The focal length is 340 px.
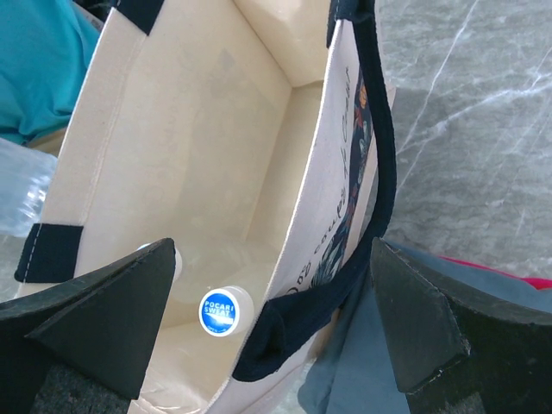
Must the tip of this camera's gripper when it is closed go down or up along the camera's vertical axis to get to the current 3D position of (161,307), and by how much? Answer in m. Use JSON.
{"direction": "down", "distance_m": 0.022}

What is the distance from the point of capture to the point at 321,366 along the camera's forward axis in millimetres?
356

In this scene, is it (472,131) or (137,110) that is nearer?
(137,110)

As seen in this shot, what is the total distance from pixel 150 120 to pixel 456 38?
1.200 ft

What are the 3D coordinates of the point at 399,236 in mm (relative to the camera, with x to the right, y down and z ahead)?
(132, 36, 384)

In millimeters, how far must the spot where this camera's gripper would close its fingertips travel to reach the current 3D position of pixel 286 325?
52

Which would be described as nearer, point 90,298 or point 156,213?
point 90,298

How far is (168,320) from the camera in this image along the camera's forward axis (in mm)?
307

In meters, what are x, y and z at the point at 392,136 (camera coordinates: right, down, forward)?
(0.086, -0.053, 0.266)

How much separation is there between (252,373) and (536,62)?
431mm

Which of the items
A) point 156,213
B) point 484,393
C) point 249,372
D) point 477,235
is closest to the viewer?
point 484,393

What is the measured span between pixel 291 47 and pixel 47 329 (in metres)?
0.334

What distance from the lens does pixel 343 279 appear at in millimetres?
239

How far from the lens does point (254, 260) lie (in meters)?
0.424

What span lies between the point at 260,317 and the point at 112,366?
0.073 metres

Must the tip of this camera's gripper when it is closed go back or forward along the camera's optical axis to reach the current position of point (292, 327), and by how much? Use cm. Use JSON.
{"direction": "forward", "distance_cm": 2.9}

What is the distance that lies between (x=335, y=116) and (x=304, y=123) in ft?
0.888

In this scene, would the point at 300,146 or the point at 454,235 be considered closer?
the point at 454,235

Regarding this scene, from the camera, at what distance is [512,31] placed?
383 millimetres

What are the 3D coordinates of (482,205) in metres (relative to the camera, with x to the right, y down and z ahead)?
(0.214, 0.001, 0.361)

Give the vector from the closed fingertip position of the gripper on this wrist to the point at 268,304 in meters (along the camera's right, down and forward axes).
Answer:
(-0.001, 0.028, 0.010)

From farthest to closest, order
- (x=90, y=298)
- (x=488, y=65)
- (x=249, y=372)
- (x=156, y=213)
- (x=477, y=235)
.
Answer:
(x=488, y=65)
(x=477, y=235)
(x=156, y=213)
(x=249, y=372)
(x=90, y=298)

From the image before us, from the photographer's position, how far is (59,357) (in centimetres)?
7.5

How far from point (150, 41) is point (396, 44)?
0.309 m

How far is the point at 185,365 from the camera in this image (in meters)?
0.241

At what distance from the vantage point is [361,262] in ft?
0.852

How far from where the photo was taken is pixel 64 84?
53.3cm
